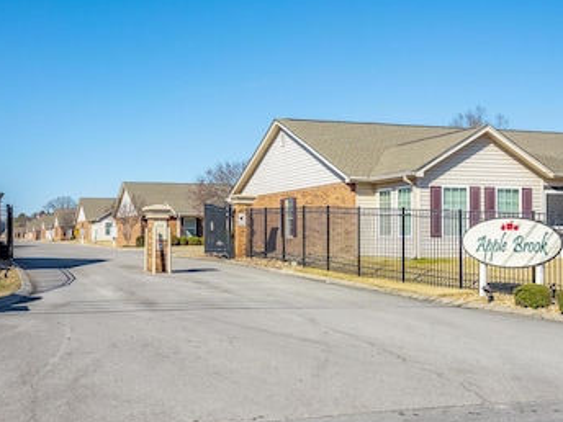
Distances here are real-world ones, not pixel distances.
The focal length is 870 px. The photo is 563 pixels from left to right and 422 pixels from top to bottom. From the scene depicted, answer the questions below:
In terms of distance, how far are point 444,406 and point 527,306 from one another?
864 cm

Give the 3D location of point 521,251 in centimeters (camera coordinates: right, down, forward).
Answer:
(498, 83, 1830)

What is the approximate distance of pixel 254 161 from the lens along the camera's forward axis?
136 ft

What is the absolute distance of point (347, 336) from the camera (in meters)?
13.5

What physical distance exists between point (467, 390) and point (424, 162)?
2083cm

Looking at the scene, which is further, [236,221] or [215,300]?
[236,221]

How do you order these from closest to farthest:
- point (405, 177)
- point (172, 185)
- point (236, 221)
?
point (405, 177)
point (236, 221)
point (172, 185)

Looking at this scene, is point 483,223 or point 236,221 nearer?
point 483,223

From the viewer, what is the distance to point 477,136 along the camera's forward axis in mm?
31584

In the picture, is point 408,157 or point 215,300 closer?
point 215,300

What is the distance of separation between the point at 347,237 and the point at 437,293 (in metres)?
11.3

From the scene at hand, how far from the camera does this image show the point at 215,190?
226 ft

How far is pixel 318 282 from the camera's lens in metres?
24.0

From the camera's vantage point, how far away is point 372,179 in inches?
1246

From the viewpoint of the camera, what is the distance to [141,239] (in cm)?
6756

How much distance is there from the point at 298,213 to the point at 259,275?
8882 millimetres

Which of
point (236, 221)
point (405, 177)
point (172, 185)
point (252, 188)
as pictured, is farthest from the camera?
point (172, 185)

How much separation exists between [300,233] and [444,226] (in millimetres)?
5664

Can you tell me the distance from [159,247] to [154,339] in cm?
1414

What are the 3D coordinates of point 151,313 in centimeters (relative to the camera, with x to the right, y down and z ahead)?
(-229, 180, 1547)

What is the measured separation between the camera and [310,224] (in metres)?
32.5

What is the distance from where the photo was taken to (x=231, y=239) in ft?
120

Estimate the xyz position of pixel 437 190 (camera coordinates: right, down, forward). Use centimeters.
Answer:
(550, -73, 3084)
